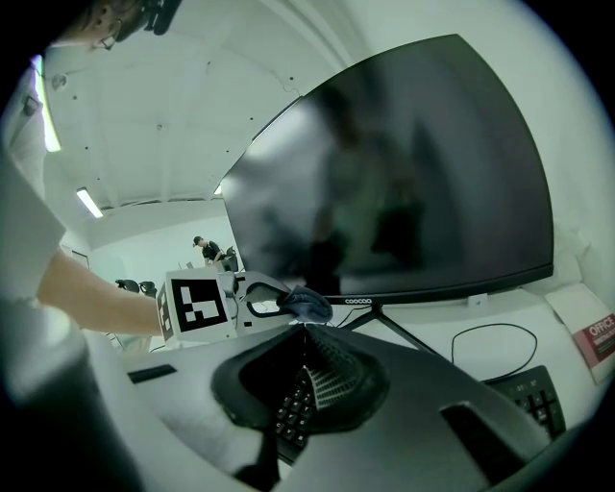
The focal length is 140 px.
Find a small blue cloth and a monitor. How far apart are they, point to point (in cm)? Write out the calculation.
Small blue cloth: at (310, 307), depth ≈ 21.5 cm
Monitor: at (398, 184), depth ≈ 15.2 cm
Gap in the image plane ≈ 20.1 cm
Depth gap = 21.5 - 15.2 = 6.3 cm
Distance = √(gap in the image plane² + depth gap²) = √(20.1² + 6.3²) = 21.1 cm
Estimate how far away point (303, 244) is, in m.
0.263
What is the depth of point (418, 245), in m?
0.158
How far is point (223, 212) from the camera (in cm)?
471.7
